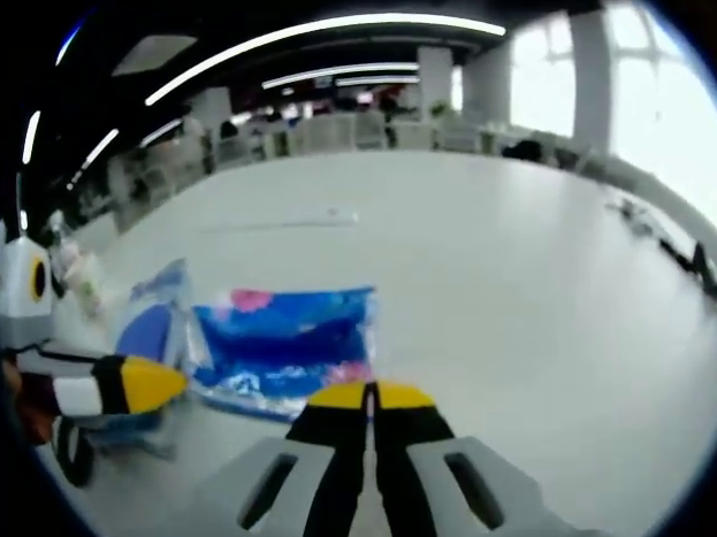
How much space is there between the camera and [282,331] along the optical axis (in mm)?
144

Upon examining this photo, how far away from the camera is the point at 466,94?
381.7 cm

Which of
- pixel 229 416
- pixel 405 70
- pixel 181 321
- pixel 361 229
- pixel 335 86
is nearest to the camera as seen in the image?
pixel 229 416

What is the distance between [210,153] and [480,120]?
11.523 ft

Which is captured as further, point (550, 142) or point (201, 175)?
point (201, 175)

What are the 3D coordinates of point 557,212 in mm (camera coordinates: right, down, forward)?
(366, -108, 333)

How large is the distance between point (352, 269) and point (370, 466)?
0.17m

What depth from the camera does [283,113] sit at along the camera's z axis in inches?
139.22

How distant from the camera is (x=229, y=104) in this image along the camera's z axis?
3.46m

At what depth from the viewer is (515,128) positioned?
9.023 ft

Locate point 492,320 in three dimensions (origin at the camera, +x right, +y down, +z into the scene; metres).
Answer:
(0.105, 0.041, 0.169)

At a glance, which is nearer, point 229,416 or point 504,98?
point 229,416

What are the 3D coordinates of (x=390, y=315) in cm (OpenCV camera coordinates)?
(2.5, 3.6, 18.6)

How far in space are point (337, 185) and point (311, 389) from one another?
1.354 ft

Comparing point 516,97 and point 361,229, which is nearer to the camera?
point 361,229

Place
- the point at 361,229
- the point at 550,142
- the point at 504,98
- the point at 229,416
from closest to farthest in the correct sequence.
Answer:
the point at 229,416 → the point at 361,229 → the point at 550,142 → the point at 504,98

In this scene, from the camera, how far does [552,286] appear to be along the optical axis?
0.619 feet

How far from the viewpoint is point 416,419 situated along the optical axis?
0.224ft

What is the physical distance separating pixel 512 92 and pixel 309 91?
314.9cm

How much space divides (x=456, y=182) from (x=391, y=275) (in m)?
0.34

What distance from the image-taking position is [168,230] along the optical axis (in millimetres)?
409

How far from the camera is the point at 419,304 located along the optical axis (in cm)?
19.3

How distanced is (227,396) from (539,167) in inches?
40.34
